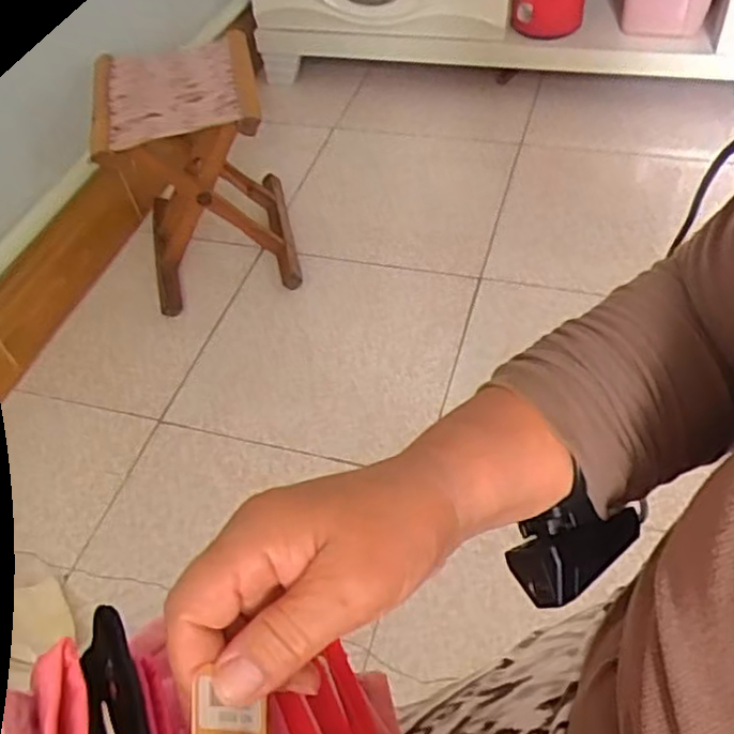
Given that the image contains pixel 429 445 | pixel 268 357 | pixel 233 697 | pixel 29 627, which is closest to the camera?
pixel 233 697

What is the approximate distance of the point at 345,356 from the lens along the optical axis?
43.79 inches

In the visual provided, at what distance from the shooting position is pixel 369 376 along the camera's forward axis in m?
1.09

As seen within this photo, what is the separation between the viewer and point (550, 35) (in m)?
1.50

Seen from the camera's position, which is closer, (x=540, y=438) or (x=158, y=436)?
(x=540, y=438)

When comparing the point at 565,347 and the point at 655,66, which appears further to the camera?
the point at 655,66

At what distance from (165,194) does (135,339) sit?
1.050 feet

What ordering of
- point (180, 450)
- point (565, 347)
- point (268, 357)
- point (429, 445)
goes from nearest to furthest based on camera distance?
point (429, 445) < point (565, 347) < point (180, 450) < point (268, 357)

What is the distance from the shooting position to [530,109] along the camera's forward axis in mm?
1482

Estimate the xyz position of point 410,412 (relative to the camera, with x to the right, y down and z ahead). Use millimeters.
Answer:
(62, 65, 1023)

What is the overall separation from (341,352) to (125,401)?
34.0 cm

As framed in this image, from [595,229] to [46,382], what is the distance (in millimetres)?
974

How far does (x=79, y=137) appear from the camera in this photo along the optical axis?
123.8 centimetres

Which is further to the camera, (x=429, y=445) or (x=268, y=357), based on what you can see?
(x=268, y=357)

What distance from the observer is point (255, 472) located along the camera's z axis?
979mm

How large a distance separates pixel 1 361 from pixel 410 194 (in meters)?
0.78

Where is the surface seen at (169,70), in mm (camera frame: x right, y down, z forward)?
(-305, -458, 1099)

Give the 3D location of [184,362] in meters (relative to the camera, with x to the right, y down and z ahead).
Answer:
(-0.288, -0.008, 1.122)

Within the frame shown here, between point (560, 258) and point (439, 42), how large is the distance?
23.32 inches

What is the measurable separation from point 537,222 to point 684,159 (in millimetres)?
357

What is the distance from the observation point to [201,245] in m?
1.30

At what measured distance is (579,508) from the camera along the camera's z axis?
339 mm

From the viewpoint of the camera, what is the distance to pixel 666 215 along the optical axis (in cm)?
131.5
